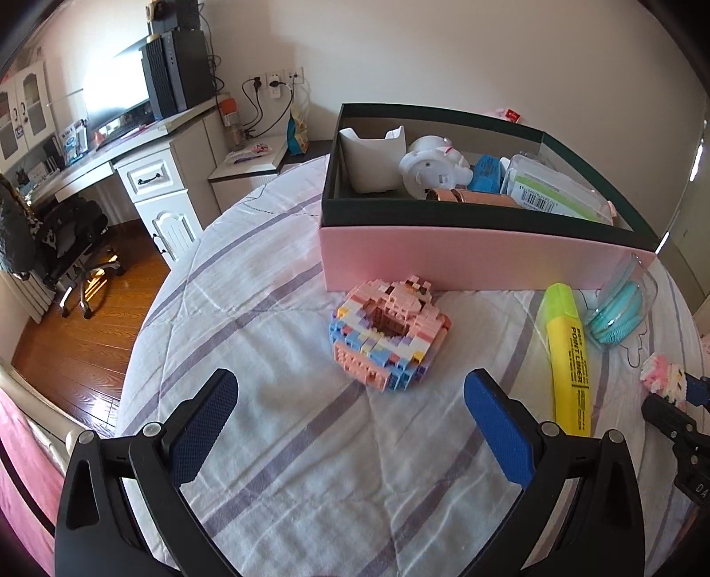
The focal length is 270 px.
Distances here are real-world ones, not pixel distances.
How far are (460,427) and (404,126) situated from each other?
0.315 metres

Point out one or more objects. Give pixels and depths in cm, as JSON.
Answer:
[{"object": "white desk", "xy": [147, 164], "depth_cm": 68.7}]

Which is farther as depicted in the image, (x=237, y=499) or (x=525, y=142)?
(x=525, y=142)

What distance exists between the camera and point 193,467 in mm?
64

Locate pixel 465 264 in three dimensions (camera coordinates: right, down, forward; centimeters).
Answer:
(6.4, -1.5, 13.9)

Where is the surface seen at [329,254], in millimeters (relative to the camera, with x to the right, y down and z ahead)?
(-10, -19, 138)

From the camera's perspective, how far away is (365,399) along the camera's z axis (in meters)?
0.115

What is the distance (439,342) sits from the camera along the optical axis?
11.5 cm

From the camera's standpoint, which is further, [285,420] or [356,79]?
[356,79]

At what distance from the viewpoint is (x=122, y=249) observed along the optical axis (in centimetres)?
139.4

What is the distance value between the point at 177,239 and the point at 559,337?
47.74 inches

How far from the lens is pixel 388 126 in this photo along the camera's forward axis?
0.924ft

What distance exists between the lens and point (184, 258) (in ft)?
0.601

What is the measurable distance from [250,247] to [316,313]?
0.076m

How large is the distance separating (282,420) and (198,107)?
1.143 meters

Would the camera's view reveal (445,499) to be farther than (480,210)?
No

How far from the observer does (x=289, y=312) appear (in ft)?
0.479

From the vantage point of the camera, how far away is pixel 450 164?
171 millimetres
